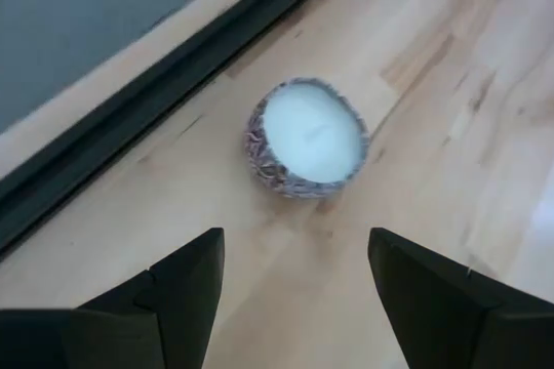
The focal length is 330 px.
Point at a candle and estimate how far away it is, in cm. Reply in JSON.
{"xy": [306, 141], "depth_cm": 16.6}
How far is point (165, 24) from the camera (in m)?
0.197
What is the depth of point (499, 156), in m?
0.250
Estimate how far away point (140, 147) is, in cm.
17.4
